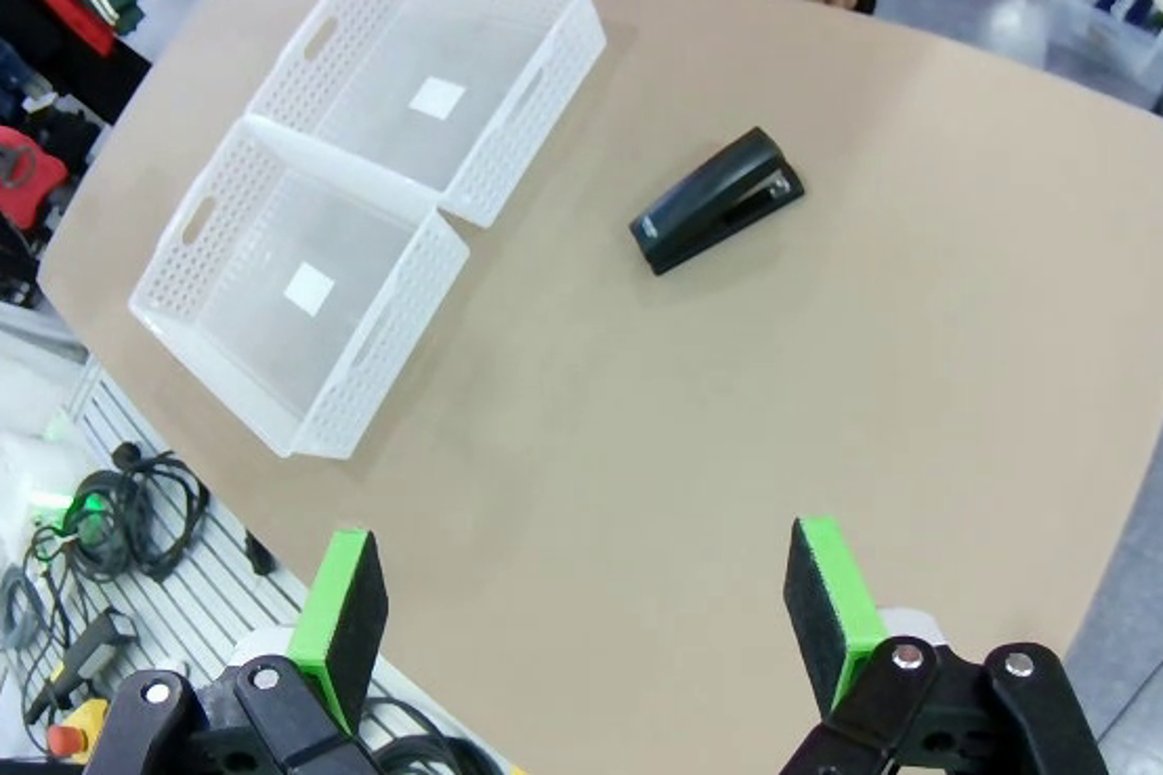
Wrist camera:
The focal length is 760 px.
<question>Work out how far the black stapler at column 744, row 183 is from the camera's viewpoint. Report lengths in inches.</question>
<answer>Roughly 18.7 in from the viewpoint.</answer>
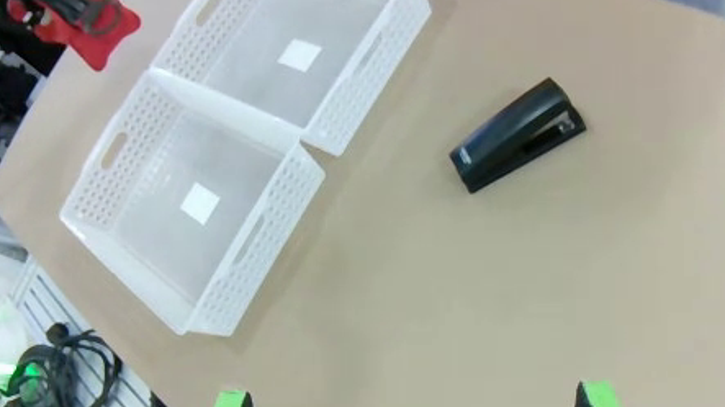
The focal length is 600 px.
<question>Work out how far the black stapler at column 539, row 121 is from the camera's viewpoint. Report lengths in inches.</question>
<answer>Roughly 18.7 in from the viewpoint.</answer>
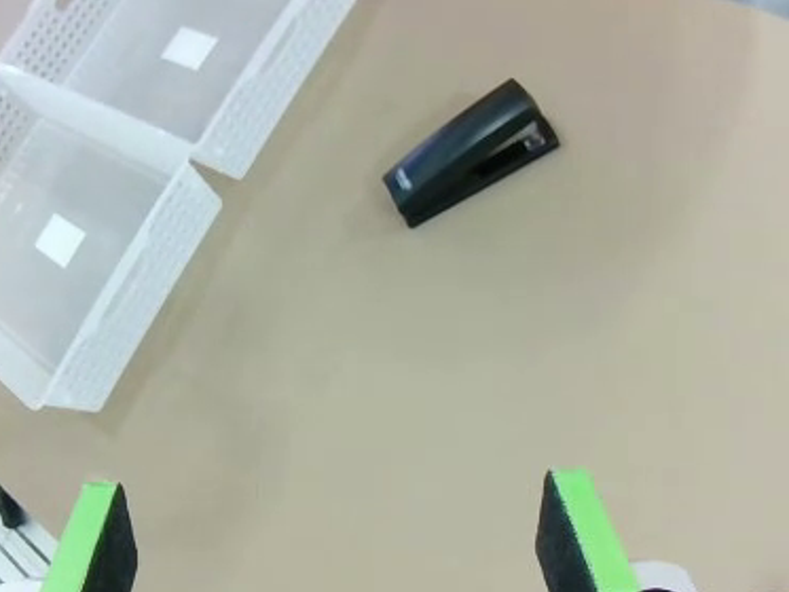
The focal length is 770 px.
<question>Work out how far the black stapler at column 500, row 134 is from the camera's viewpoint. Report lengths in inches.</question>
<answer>Roughly 18.7 in from the viewpoint.</answer>
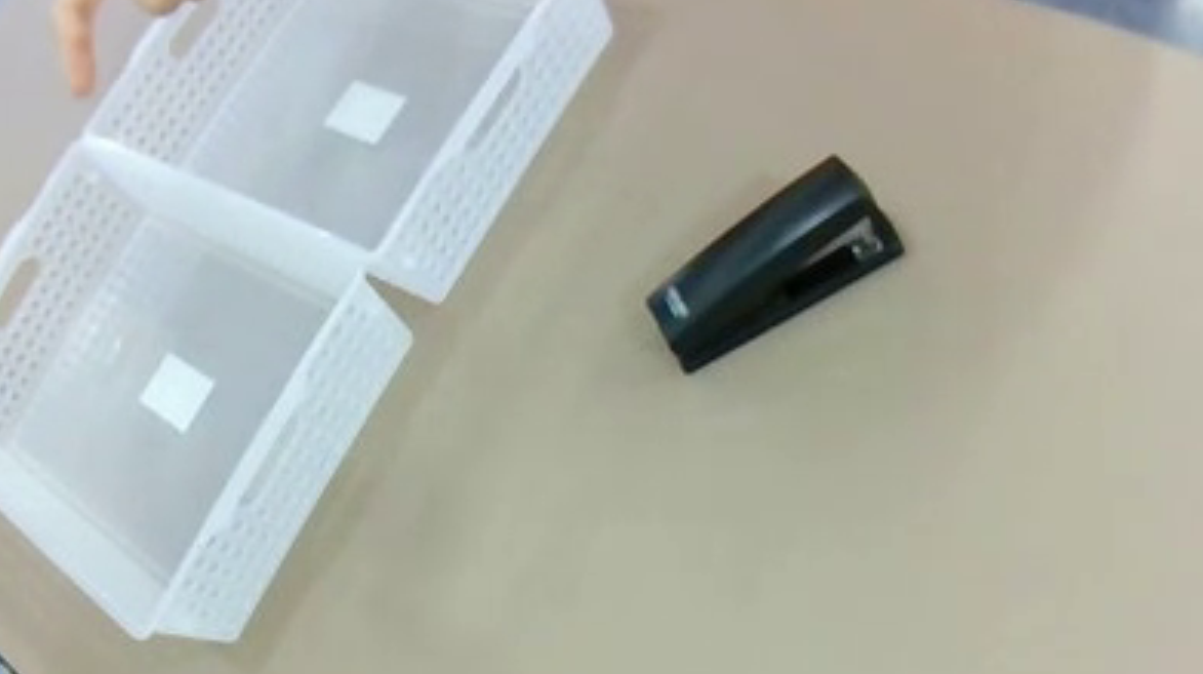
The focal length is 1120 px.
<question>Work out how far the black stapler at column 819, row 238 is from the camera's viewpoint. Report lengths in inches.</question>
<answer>Roughly 18.7 in from the viewpoint.</answer>
